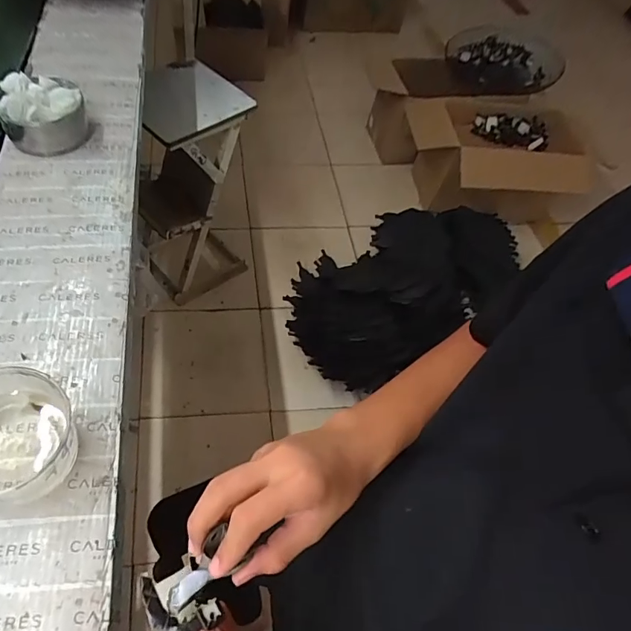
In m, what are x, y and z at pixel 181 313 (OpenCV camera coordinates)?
(-0.476, -0.001, 1.542)

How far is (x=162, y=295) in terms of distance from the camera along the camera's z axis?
158.7 cm

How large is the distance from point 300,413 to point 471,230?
40.92 inches

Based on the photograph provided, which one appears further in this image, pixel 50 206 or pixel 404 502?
pixel 50 206

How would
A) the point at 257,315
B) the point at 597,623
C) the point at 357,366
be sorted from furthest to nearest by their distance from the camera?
the point at 257,315 → the point at 357,366 → the point at 597,623

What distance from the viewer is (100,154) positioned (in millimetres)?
679

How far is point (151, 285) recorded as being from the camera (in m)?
1.146

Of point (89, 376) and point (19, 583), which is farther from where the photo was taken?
point (89, 376)

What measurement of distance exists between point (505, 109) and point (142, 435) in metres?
2.074

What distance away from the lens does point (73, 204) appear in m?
0.608

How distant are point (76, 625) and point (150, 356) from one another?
3.788 feet

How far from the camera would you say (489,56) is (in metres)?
2.434

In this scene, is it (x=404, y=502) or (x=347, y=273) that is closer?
(x=404, y=502)

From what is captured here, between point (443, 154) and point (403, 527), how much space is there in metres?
2.098

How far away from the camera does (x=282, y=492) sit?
27.0cm

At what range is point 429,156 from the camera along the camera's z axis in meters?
2.204

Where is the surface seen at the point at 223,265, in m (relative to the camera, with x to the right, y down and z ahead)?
(-0.354, -0.180, 1.693)

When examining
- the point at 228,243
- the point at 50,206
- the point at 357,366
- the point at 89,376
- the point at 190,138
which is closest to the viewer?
the point at 89,376

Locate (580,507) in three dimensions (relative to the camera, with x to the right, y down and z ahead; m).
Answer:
(0.120, 0.091, 0.222)

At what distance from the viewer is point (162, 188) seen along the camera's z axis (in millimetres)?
1462

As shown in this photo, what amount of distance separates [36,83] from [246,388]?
0.979 metres

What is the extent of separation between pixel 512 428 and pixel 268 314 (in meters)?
1.345

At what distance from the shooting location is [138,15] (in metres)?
0.986
